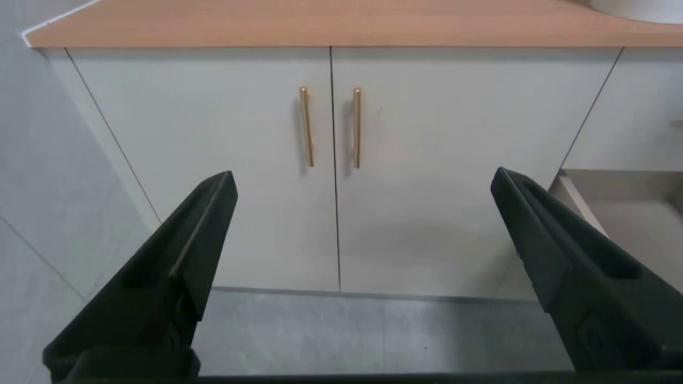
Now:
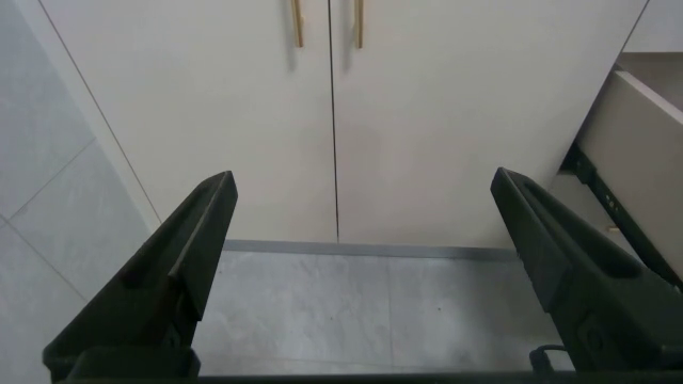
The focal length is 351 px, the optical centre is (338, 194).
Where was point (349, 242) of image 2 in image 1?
[349, 291]
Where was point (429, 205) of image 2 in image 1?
[416, 266]
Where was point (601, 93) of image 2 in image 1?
[553, 190]
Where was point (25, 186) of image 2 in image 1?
[93, 267]
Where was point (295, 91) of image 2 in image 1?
[306, 188]
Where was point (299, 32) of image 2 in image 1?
[310, 155]
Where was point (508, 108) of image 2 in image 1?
[478, 202]
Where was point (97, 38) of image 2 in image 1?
[150, 151]
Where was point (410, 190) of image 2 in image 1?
[400, 255]
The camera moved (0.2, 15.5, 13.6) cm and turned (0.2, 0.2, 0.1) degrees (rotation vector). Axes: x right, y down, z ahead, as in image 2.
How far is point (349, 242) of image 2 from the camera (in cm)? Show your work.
Same point in image 1: (349, 291)
Lens distortion: small
Corrected for the turn = (349, 291) rotated by (-0.2, -0.2, -0.1) degrees = (348, 292)
Parallax in y = 292 - 242 = 50 px
Pixels from centre = 292 - 194 = 98 px
Depth = (focal length × move down - pixels from centre × move ahead) / parallax = (351 × 15.5 - 98 × 13.6) / 50 = (5440.5 - 1332.8) / 50 = 4107.7 / 50 = 82.2 cm
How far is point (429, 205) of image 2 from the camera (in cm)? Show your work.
Same point in image 1: (416, 266)
Lens distortion: small
Corrected for the turn = (416, 266) rotated by (-0.2, -0.2, -0.1) degrees = (415, 267)
Parallax in y = 267 - 205 = 62 px
Pixels from centre = 267 - 194 = 73 px
Depth = (focal length × move down - pixels from centre × move ahead) / parallax = (351 × 15.5 - 73 × 13.6) / 62 = (5440.5 - 992.8) / 62 = 4447.7 / 62 = 71.7 cm
